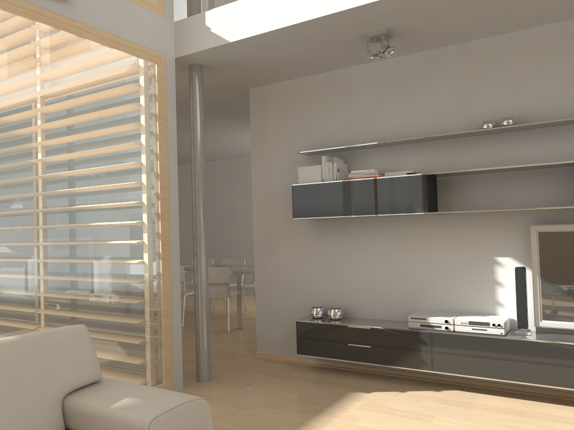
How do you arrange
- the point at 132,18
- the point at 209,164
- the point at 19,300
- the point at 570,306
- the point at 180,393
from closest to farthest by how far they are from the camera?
1. the point at 180,393
2. the point at 19,300
3. the point at 570,306
4. the point at 132,18
5. the point at 209,164

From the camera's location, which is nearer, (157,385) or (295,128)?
(157,385)

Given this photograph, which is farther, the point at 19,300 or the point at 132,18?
the point at 132,18

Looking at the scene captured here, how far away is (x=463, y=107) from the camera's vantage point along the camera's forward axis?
3.93 meters

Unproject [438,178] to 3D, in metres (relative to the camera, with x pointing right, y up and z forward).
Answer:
(1.23, 0.30, 4.03)

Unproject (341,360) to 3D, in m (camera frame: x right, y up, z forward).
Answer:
(0.45, -1.22, 4.15)

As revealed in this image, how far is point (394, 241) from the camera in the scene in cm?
422

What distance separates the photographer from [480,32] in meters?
3.73

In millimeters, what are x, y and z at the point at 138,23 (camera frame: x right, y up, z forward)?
(-1127, 1450, 3764)

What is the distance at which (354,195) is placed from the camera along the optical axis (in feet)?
13.4

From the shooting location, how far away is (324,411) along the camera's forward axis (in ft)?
11.2

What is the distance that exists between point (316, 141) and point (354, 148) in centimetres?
46

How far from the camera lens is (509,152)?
3755 mm

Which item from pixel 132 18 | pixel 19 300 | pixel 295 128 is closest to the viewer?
pixel 19 300

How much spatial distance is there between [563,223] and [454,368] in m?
1.31

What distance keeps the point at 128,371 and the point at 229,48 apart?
2.55 m

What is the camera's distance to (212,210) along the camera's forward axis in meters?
10.2

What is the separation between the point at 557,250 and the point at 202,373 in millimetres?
2908

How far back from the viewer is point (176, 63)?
422cm

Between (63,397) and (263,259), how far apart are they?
2905 millimetres

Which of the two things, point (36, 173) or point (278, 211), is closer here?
point (36, 173)

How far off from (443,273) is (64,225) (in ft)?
9.31

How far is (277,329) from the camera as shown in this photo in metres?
4.84
